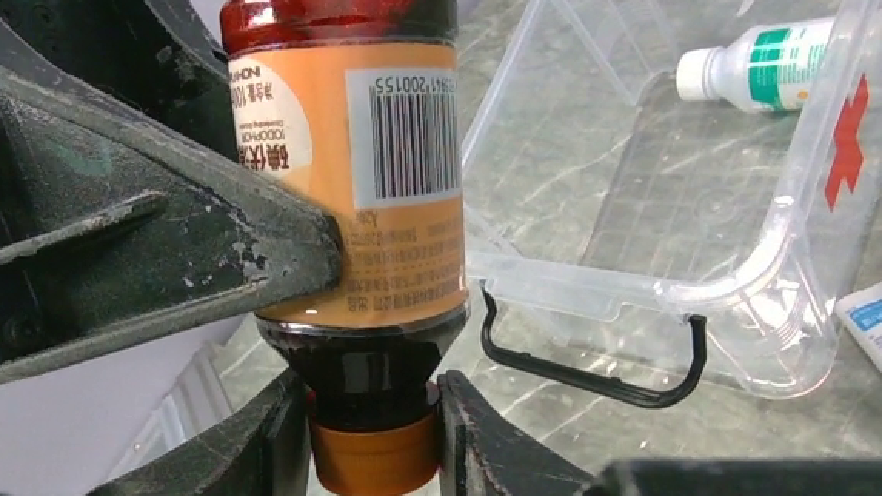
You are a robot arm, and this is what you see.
> Is the white bottle at (759, 65)'s pixel column index in the image lower than the orange cap at (374, 462)'s?
no
> If the lens is focused on the white bottle at (759, 65), should I tell the photographer to turn the focus farther or nearer to sharpen the orange cap at (374, 462)?
nearer
> If the orange cap at (374, 462) is ranked as more distant from the camera than the white bottle at (759, 65), is that ranking correct or wrong?
wrong
> If the image is given a quarter turn clockwise, would the orange cap at (374, 462) end up below or above the white bottle at (759, 65)?
above
> Suppose the picture is drawn on a screen starting at its top row. Which shows up first, the white bottle at (759, 65) or the orange cap at (374, 462)?
the white bottle
